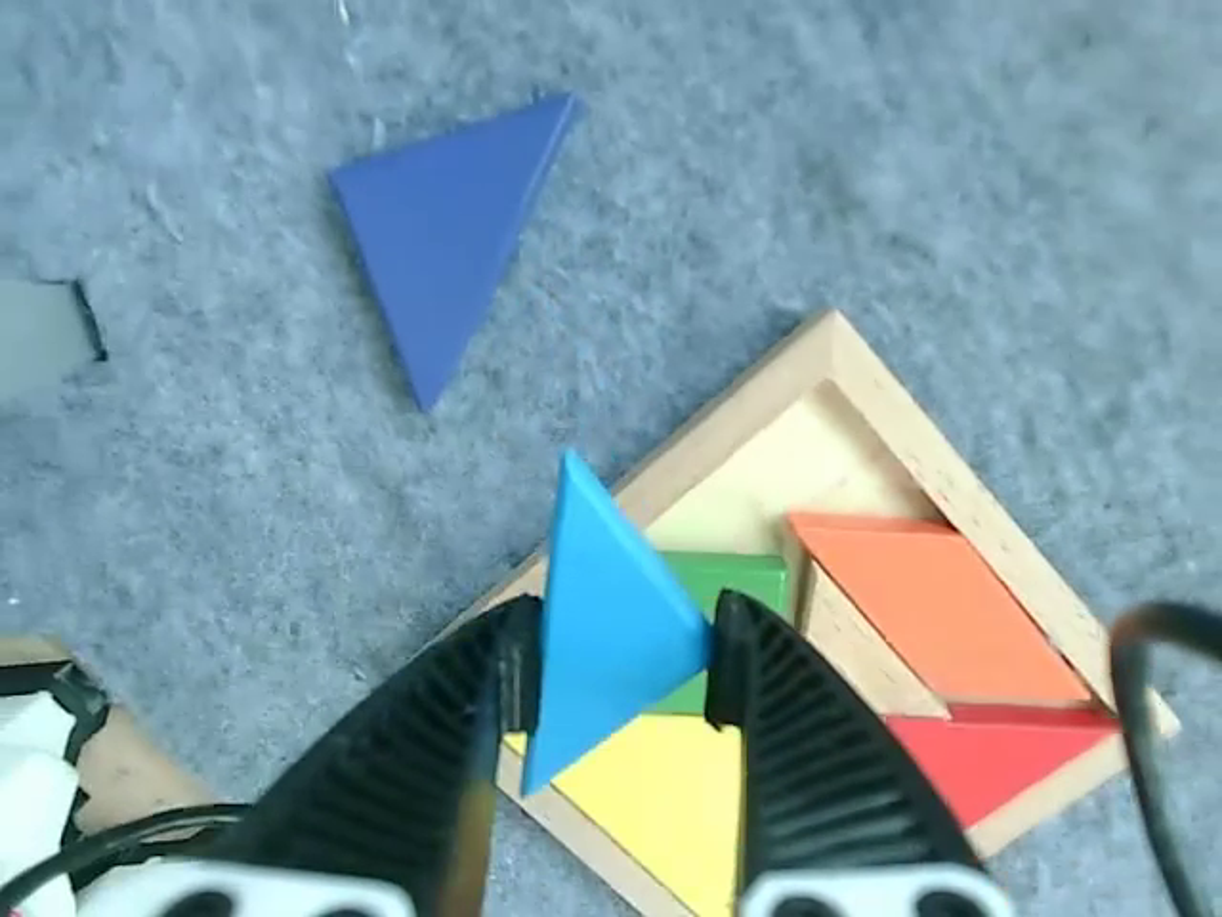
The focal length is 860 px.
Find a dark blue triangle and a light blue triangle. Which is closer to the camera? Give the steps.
Dark blue triangle: pixel (449, 230), depth ≈ 15.2 cm
Light blue triangle: pixel (611, 612), depth ≈ 11.6 cm
Comparison: 11.6 < 15.2
Closer to the camera: light blue triangle
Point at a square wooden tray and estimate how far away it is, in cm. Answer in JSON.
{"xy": [850, 352], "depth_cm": 15.9}
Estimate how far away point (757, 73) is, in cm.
15.3
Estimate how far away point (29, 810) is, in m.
0.164
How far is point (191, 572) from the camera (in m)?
0.183
